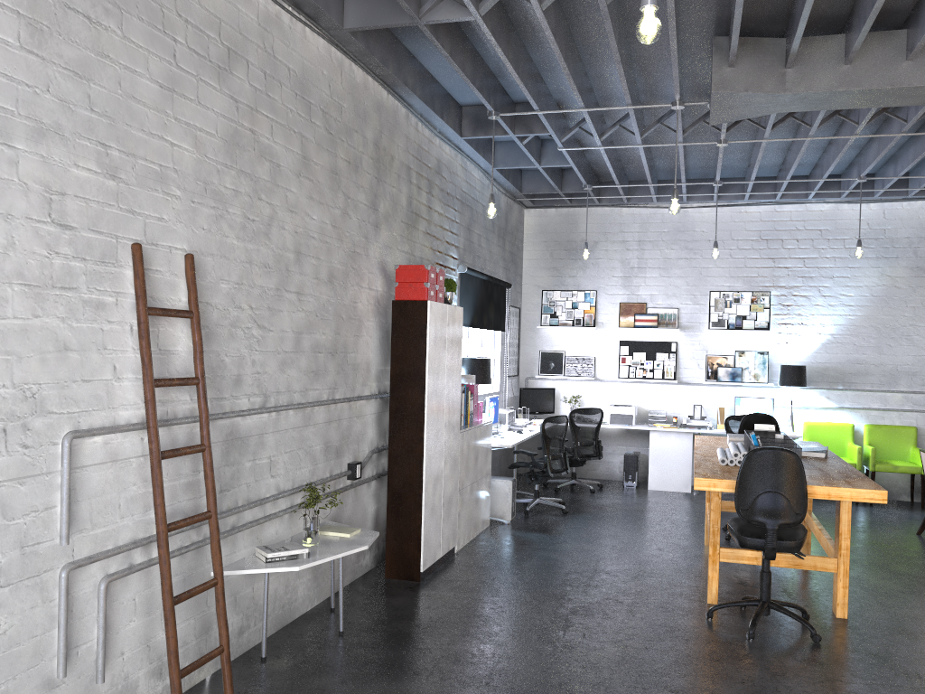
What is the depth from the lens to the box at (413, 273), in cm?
593.5
